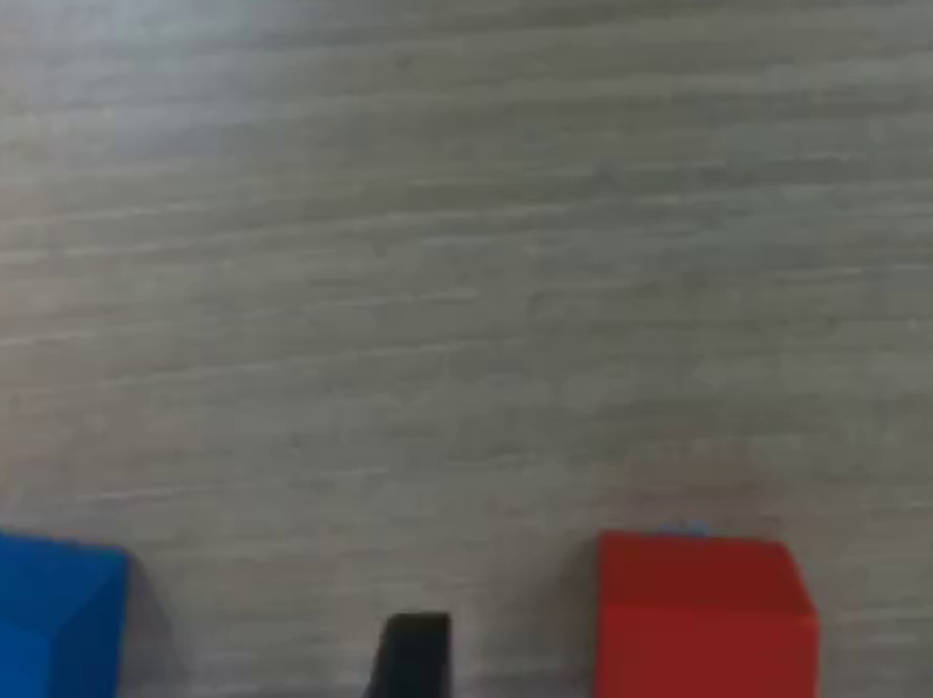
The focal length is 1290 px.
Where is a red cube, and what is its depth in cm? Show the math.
Position in the image: (705, 618)
Edges: (599, 615), (815, 615)
Apparent span = 815 - 599 = 216 px
Physical span ≈ 2.5 cm
Depth = focal length · physical span / apparent span = 1290 · 2.5 / 216 = 14.9 cm
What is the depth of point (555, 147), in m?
0.172
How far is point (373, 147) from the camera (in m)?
0.173
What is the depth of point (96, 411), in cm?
17.7
